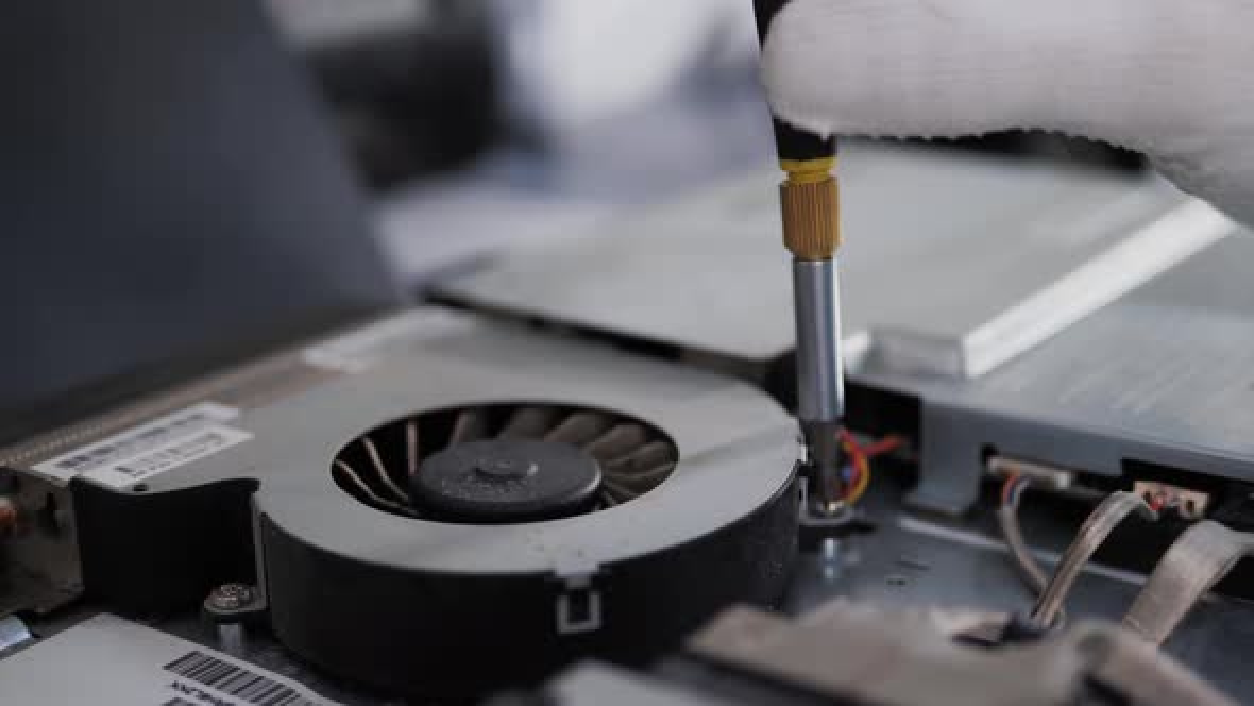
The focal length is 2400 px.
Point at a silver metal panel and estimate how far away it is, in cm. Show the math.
Pixel: (891, 260)
Edges: (445, 292), (1216, 234)
Size in pixels = sqrt((1216 - 445)^2 + (292 - 234)^2) = 773 px
Physical size ≈ 12.9 cm
Depth = focal length * physical size / size in pixels = 2400 * 12.9 / 773 = 40.1 cm
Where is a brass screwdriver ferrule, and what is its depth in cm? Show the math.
Pixel: (810, 209)
Edges: (806, 160), (815, 260)
Size in pixels = sqrt((815 - 806)^2 + (260 - 160)^2) = 100 px
Physical size ≈ 1.3 cm
Depth = focal length * physical size / size in pixels = 2400 * 1.3 / 100 = 31.2 cm
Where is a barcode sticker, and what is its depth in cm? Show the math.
Pixel: (151, 447)
Edges: (37, 471), (239, 413)
Size in pixels = sqrt((239 - 37)^2 + (471 - 413)^2) = 210 px
Physical size ≈ 2.9 cm
Depth = focal length * physical size / size in pixels = 2400 * 2.9 / 210 = 33.1 cm
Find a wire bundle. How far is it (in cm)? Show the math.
Pixel: (861, 462)
Edges: (844, 500), (885, 436)
Size in pixels = sqrt((885 - 844)^2 + (500 - 436)^2) = 76 px
Physical size ≈ 1.1 cm
Depth = focal length * physical size / size in pixels = 2400 * 1.1 / 76 = 34.7 cm
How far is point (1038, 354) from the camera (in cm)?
35.7
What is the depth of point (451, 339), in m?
0.370
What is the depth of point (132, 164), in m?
0.379
